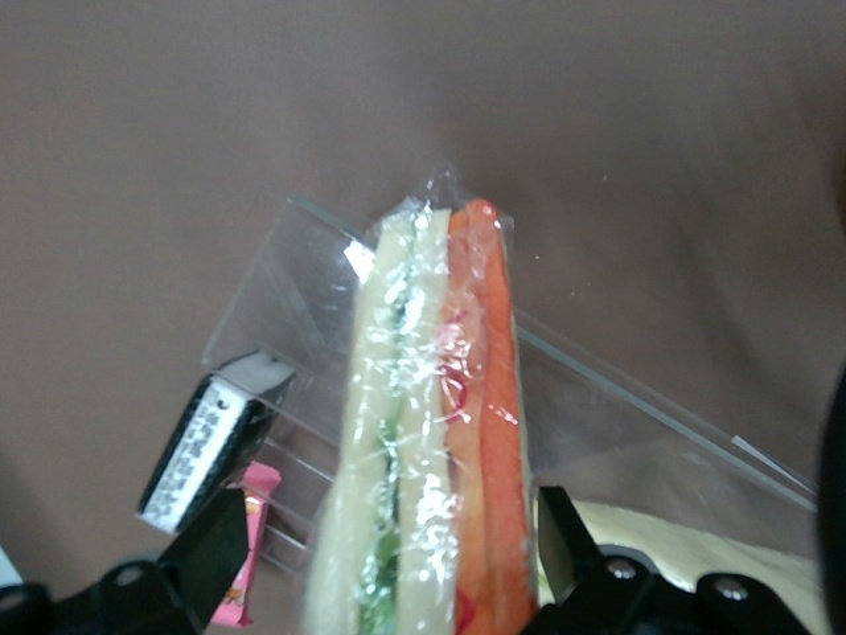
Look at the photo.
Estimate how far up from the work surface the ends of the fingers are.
roughly 0.20 metres
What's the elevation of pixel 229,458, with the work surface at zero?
roughly 0.14 metres
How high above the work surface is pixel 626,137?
roughly 0.00 metres
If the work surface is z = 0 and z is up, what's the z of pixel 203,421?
roughly 0.14 metres
